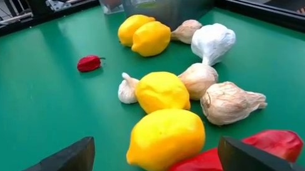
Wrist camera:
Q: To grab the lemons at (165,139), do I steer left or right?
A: Right.
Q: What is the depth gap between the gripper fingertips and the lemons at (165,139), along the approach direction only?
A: 4.9 cm.
